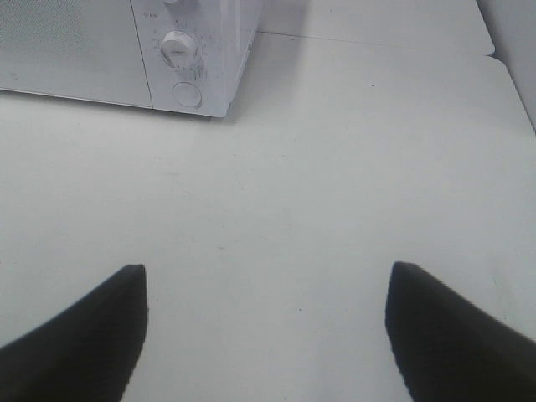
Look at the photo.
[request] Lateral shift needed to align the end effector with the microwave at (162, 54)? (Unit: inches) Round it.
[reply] left by 4
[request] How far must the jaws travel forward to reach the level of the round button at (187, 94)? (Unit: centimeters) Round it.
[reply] 41
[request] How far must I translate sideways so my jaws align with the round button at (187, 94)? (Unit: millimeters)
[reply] left by 88
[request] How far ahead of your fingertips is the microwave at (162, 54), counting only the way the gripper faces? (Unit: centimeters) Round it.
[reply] 37
